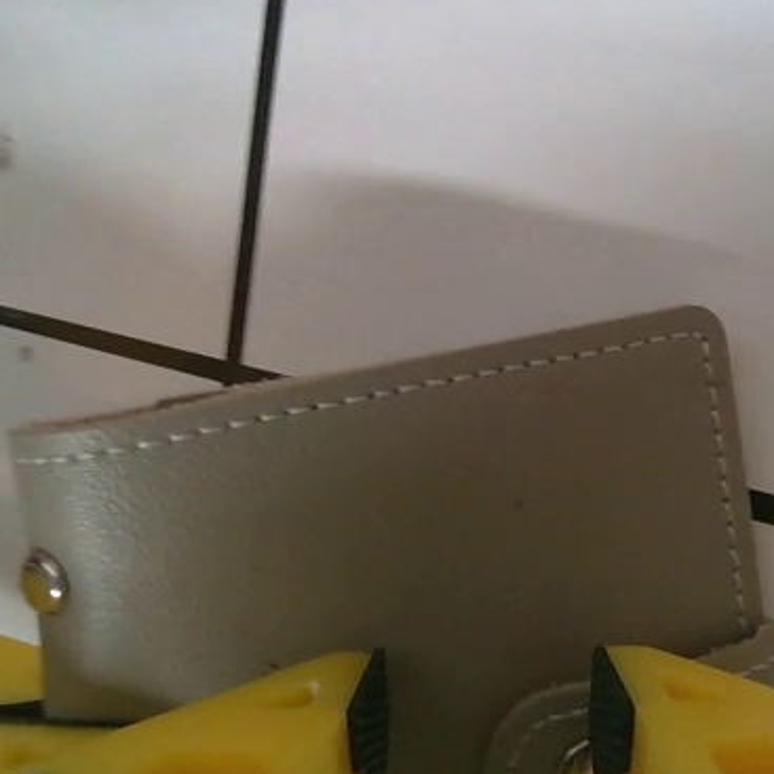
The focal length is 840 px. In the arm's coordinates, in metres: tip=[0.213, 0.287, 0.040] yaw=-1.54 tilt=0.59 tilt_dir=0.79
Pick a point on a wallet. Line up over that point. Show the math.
Wallet: pixel (488, 513)
Going straight down, the gripper lands at: (507, 678)
Error right in the image ≈ -0.001 m
Error up in the image ≈ 0.020 m
Image right, in the arm's axes = (cos(yaw), sin(yaw)) = (cos(-1.54), sin(-1.54)) = (0.031, -1.000)
Image up, in the arm's axes = (-sin(yaw), cos(yaw)) = (1.000, 0.031)
Move = error right * image right + error up * image up = -0.001 * (0.031, -1.000) + 0.020 * (1.000, 0.031) = (0.020, 0.002) m
New position = tip + move = (0.213, 0.287) + (0.020, 0.002) = (0.233, 0.289) m
Distance to move = sqrt(0.020^2 + 0.002^2) = 0.02010 m
Already lined up (within 0.02 m)? 0.02010 >= 0.02, so no
